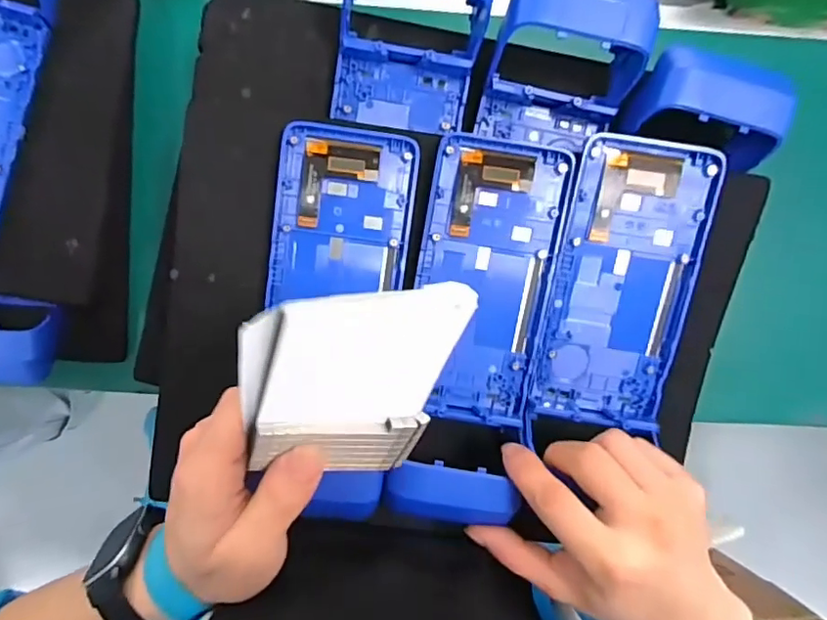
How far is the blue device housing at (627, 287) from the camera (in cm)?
33.5
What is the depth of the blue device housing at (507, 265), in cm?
33.6
